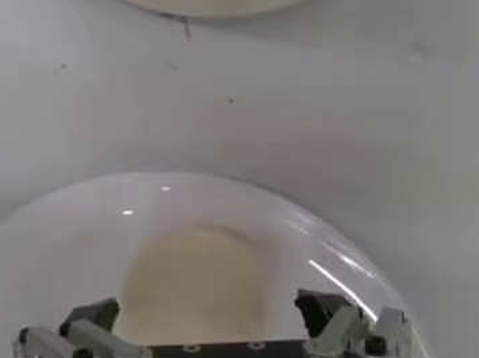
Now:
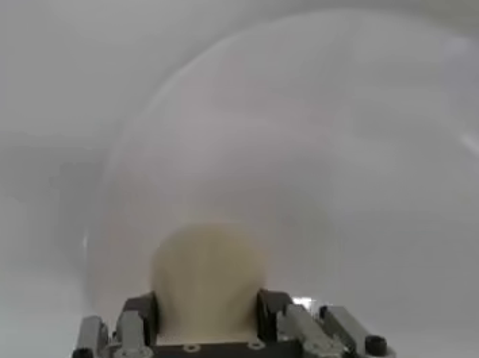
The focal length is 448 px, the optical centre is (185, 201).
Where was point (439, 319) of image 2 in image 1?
out of view
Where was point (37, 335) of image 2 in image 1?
out of view
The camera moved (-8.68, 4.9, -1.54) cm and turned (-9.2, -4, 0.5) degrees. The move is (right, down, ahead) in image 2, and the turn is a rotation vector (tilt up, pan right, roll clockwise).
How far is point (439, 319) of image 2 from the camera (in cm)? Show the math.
Same point in image 1: out of view, so can't triangulate
Depth by eye ≈ 28.3 cm
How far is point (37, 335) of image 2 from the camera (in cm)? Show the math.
Same point in image 1: out of view, so can't triangulate
Depth by eye ≈ 29.3 cm
